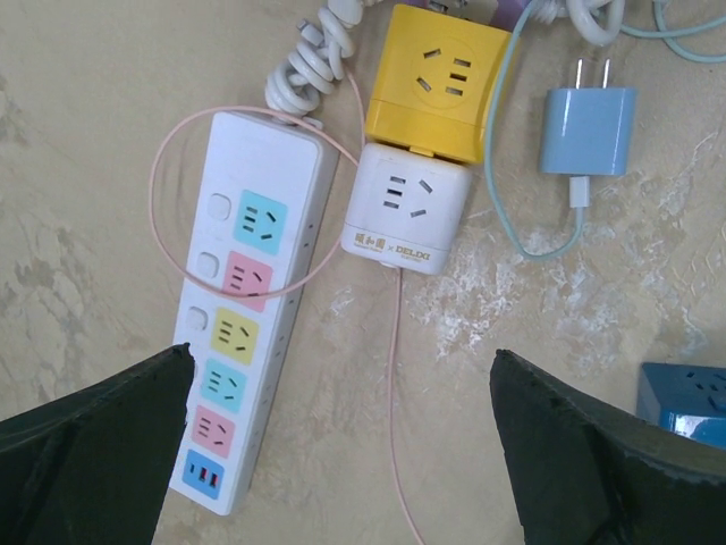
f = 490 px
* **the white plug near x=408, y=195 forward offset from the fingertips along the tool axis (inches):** 4.6
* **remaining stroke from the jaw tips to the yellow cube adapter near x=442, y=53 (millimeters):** 150
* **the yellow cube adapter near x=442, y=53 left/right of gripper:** right
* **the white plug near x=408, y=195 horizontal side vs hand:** right
